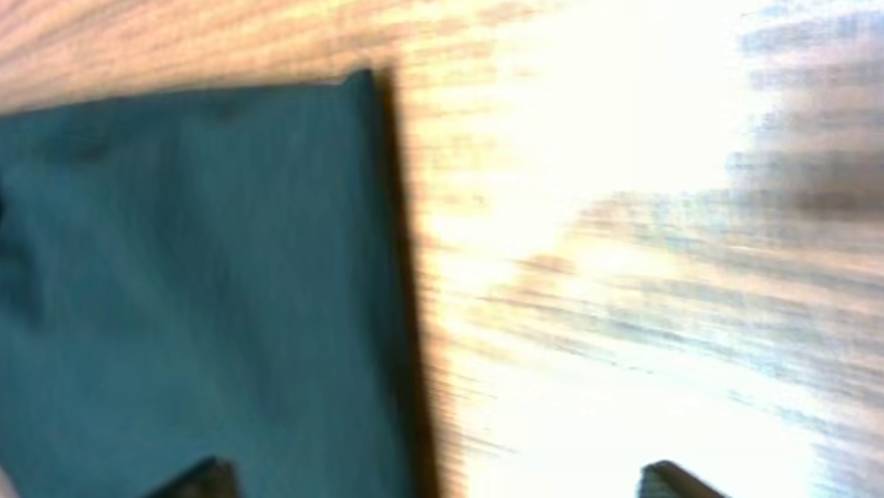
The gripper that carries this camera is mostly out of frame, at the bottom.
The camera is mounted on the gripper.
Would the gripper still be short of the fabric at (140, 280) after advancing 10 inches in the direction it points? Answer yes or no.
No.
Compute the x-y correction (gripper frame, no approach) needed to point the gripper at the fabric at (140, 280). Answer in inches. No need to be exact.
5 inches left, then 1 inch down.
